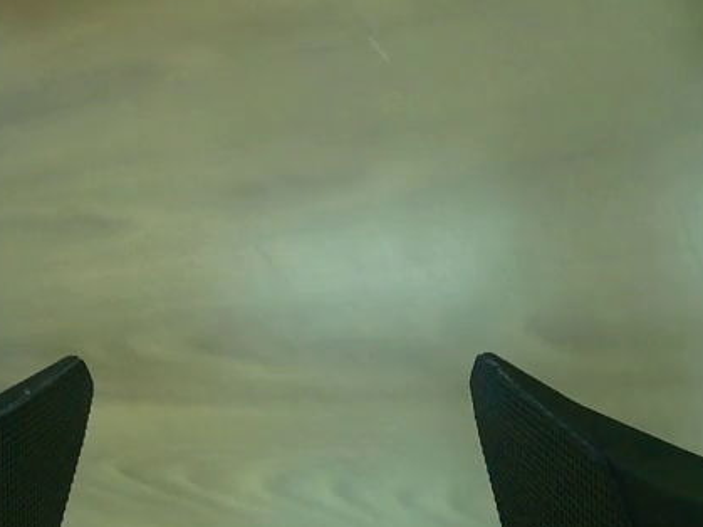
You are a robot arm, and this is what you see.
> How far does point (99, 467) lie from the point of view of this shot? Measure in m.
In camera coordinates, point (99, 467) has a depth of 0.339 m.
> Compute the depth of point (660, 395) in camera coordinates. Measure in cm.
The range from the camera to point (660, 395) is 23.3 cm.
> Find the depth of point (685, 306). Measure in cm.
Point (685, 306) appears at a camera distance of 23.1 cm.
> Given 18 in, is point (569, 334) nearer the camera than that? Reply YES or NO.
YES
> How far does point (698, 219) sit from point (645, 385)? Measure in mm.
Between point (645, 385) and point (698, 219), the distance is 59 mm.
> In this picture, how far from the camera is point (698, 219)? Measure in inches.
In camera coordinates, point (698, 219) has a depth of 9.1 in.
